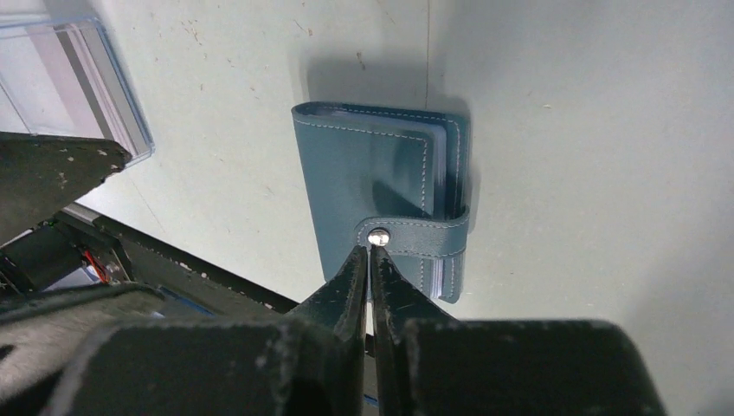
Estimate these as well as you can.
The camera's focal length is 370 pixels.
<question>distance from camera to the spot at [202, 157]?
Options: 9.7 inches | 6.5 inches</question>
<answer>9.7 inches</answer>
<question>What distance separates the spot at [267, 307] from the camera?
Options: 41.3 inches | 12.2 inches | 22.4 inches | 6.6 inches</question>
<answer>12.2 inches</answer>
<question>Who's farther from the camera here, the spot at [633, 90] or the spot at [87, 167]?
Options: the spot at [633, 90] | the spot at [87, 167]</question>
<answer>the spot at [87, 167]</answer>
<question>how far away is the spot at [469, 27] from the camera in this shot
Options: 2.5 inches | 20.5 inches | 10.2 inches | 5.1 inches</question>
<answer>5.1 inches</answer>
